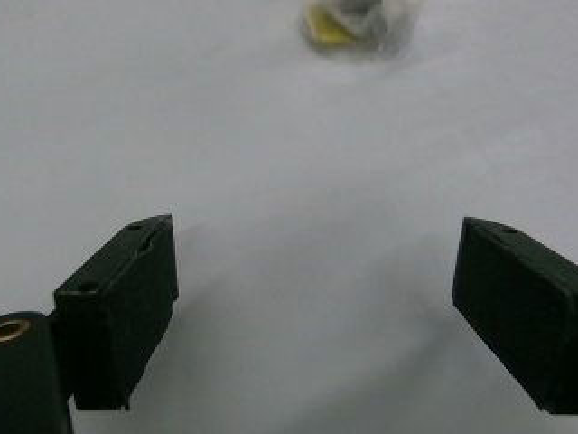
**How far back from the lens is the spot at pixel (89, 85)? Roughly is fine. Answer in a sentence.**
Along the camera's viewing axis, the spot at pixel (89, 85) is 159 millimeters out.

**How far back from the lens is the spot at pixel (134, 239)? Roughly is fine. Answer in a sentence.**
Along the camera's viewing axis, the spot at pixel (134, 239) is 82 millimeters out.

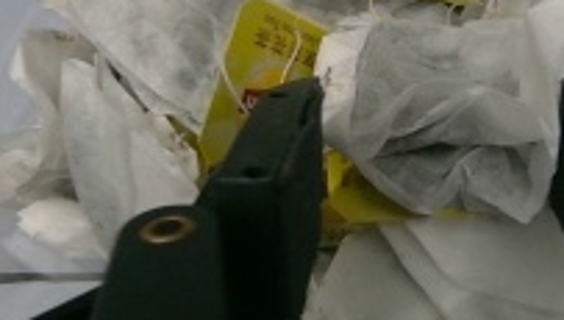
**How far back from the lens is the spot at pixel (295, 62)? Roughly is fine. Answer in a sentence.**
Along the camera's viewing axis, the spot at pixel (295, 62) is 118 millimeters out.

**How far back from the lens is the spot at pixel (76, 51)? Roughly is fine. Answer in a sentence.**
Along the camera's viewing axis, the spot at pixel (76, 51) is 143 millimeters out.

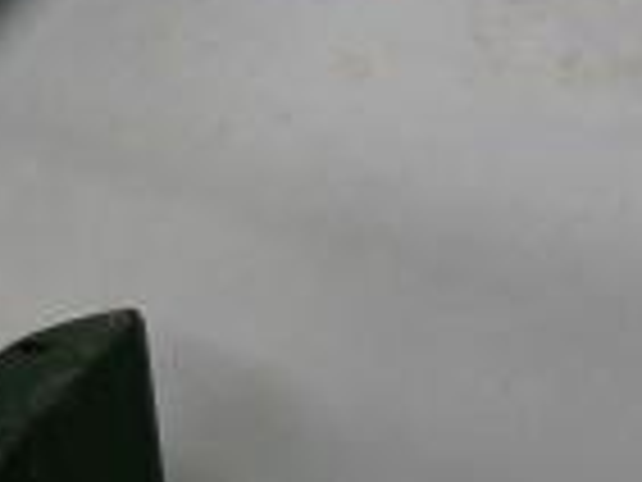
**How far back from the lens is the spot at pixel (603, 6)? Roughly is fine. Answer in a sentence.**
Along the camera's viewing axis, the spot at pixel (603, 6) is 141 millimeters out.

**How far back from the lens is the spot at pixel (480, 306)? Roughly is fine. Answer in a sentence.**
Along the camera's viewing axis, the spot at pixel (480, 306) is 119 millimeters out.

